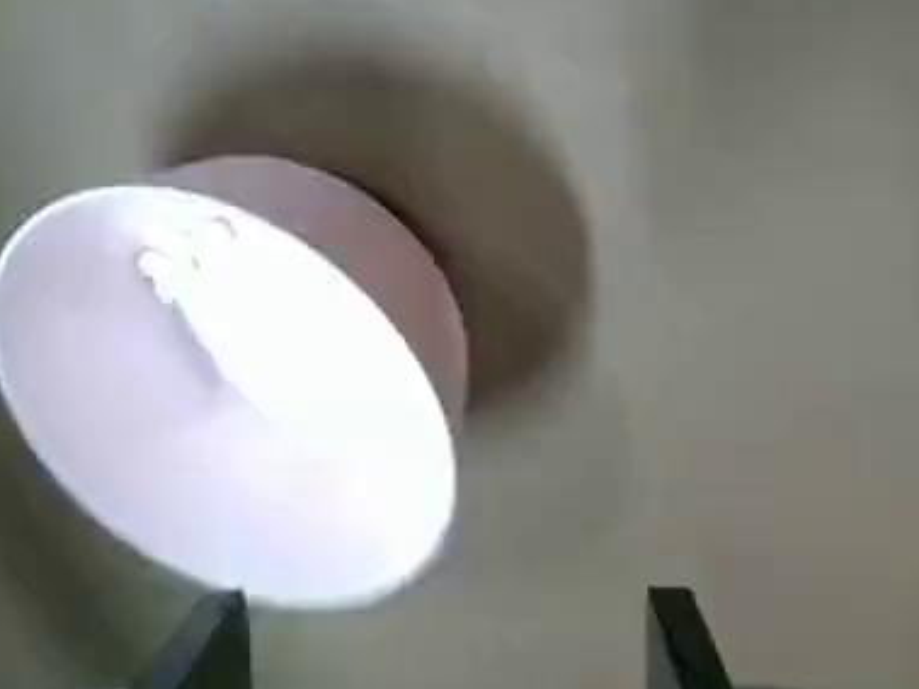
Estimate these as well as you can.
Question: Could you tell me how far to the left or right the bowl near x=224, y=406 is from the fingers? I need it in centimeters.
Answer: left by 6.9

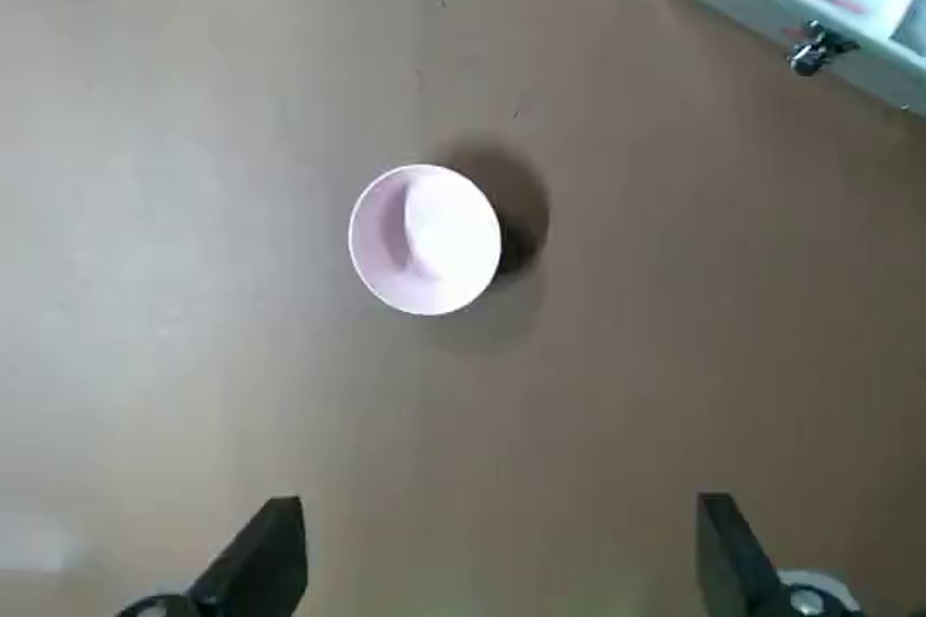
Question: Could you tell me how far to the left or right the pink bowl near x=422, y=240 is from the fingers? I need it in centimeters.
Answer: left by 9.5

